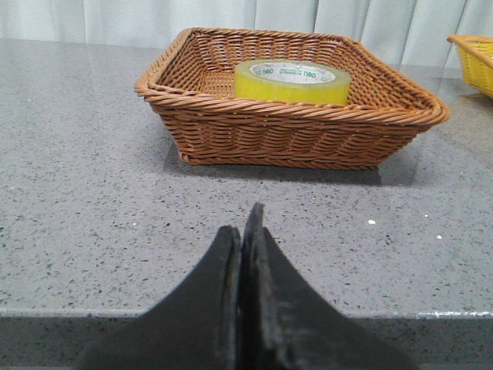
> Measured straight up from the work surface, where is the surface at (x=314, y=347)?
3.9 inches
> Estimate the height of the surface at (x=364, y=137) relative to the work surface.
1.6 inches
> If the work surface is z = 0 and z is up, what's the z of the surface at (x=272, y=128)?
1.8 inches
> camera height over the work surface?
5.8 inches
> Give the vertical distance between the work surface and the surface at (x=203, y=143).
1.0 inches
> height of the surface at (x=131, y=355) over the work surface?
3.9 inches
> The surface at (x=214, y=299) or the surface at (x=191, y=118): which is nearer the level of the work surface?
the surface at (x=191, y=118)
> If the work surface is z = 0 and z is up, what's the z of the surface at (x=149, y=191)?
0.0 inches
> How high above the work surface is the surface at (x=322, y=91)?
2.4 inches
